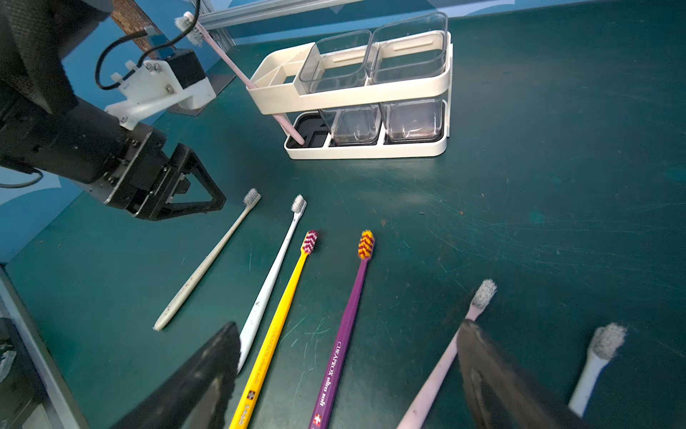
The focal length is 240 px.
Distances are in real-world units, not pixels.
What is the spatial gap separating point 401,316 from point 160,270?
12.55 inches

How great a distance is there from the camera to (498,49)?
1.221ft

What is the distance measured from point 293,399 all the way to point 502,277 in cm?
20.0

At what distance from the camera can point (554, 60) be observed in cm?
32.6

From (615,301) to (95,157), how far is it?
0.408m

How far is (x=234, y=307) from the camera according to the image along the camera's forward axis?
0.261 m

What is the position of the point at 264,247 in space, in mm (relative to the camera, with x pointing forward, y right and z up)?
(295, -97, -54)

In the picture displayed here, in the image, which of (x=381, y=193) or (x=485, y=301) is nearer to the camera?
(x=485, y=301)

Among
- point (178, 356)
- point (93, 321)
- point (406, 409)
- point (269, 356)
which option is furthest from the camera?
point (93, 321)

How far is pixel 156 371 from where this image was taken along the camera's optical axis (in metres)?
0.247

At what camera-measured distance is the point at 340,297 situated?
0.770 feet

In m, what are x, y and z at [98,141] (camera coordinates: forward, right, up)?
(0.186, -0.191, 0.043)

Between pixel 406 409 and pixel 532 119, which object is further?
pixel 532 119

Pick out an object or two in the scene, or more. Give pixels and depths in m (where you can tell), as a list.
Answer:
- holder [370, 97]: 0.251 m
- pink brush [238, 70]

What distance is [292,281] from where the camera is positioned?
253 millimetres

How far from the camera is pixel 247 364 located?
8.89 inches

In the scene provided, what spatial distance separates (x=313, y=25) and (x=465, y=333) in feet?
2.228

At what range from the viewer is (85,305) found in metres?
0.328
